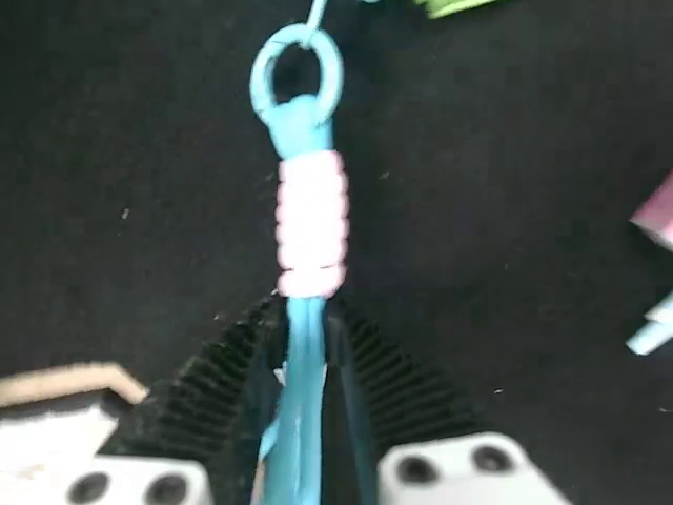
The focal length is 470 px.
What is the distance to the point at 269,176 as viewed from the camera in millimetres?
132

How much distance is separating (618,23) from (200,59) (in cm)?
10.8

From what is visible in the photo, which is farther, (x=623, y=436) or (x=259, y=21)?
(x=623, y=436)

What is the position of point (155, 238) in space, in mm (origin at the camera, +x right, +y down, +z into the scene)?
(-55, -4, 138)

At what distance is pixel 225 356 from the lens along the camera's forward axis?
107 mm

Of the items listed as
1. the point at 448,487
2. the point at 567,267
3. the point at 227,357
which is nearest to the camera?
the point at 448,487

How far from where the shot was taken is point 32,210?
0.133 meters

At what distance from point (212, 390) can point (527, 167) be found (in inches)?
4.02

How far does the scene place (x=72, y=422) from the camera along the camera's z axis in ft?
0.520

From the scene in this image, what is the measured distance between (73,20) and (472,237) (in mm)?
120

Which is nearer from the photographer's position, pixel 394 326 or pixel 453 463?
pixel 453 463

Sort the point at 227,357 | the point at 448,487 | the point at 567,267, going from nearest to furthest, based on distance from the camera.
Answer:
the point at 448,487 → the point at 227,357 → the point at 567,267

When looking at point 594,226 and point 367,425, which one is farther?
point 594,226

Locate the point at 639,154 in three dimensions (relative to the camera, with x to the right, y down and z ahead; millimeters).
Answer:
(83, -28, 135)

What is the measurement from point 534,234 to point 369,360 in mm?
69

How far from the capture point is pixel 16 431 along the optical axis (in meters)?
0.159

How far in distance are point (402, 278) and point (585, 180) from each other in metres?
0.060

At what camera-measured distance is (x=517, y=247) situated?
14.4 cm

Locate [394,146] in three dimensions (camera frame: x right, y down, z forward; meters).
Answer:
(0.014, -0.029, 0.131)

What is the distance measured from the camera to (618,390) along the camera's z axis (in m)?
0.164

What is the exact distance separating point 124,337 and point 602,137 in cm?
15.3

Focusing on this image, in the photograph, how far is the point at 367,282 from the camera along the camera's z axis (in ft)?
0.478

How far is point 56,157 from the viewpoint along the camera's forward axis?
128 mm
